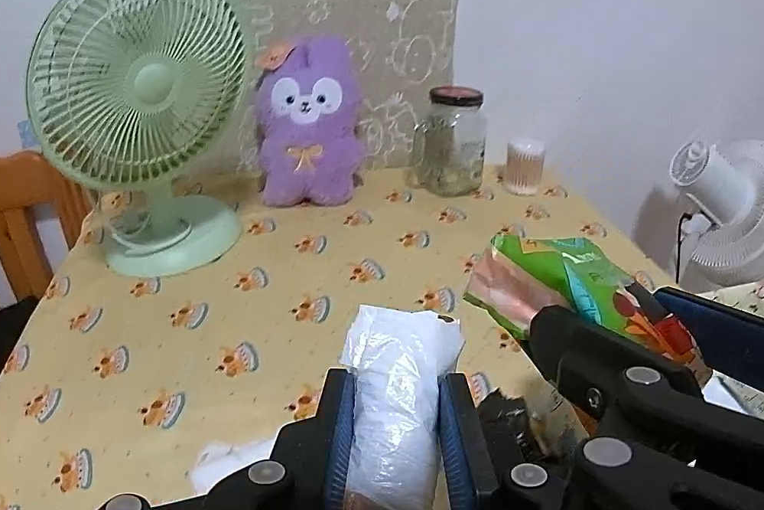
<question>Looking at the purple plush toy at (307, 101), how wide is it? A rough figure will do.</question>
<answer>approximately 126 millimetres</answer>
